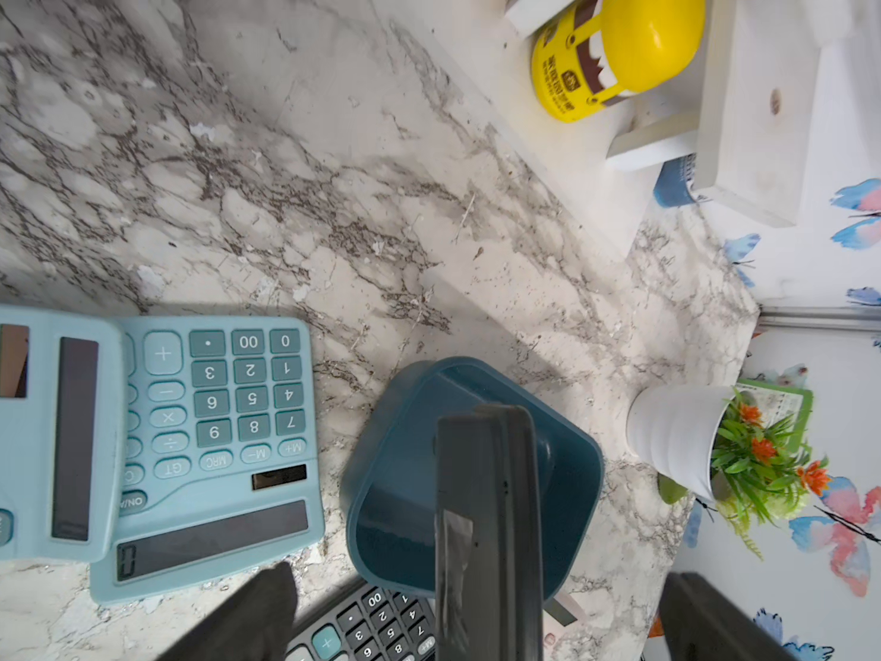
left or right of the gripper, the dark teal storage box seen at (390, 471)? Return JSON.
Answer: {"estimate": "left"}
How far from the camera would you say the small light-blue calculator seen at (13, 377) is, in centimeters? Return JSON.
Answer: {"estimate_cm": 19.3}
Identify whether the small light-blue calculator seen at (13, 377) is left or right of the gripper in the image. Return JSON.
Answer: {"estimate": "left"}
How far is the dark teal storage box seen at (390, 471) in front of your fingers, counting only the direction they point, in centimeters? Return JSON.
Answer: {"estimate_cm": 20.0}
